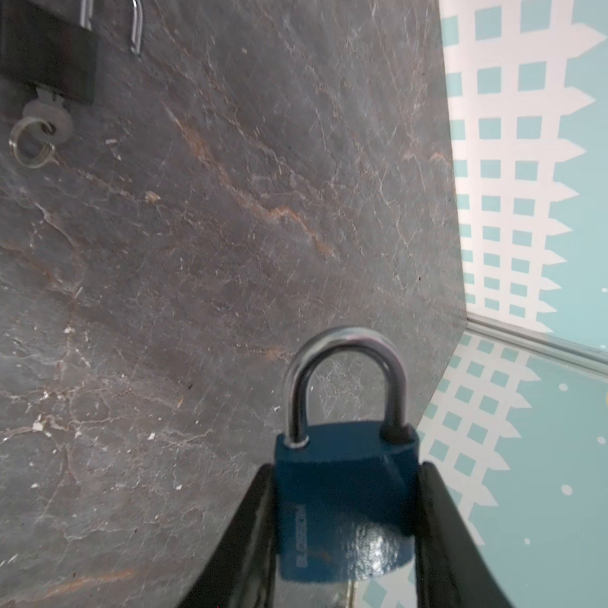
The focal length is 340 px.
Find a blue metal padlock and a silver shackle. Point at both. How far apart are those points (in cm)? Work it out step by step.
Blue metal padlock: pixel (349, 467), depth ≈ 8.5 cm
Silver shackle: pixel (342, 339), depth ≈ 8.8 cm
Offset in the image plane ≈ 2.9 cm
Depth offset = 8.8 - 8.5 = 0.3 cm
Distance = √(offset in the image plane² + depth offset²) = √(2.9² + 0.3²) = 2.9 cm
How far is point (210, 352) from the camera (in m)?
0.250
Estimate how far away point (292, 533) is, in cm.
8.5
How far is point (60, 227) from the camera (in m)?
0.166
